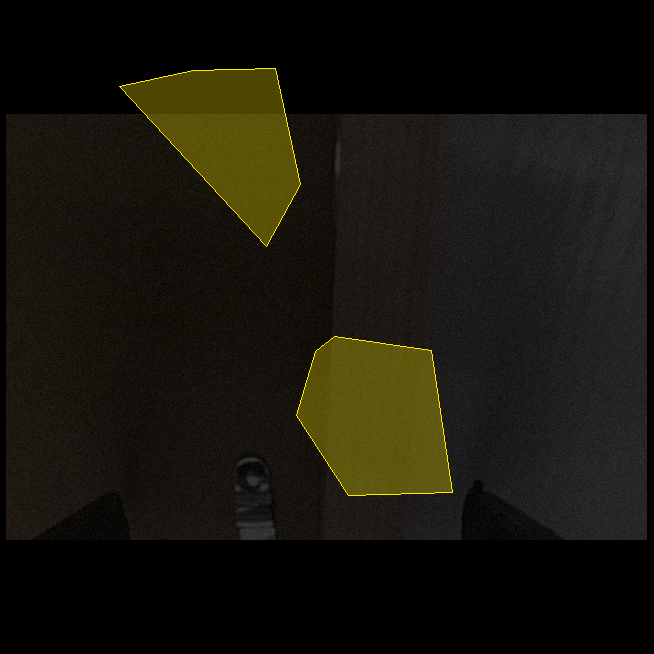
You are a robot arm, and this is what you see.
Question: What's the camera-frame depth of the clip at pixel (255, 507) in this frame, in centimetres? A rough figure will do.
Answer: 16 centimeters

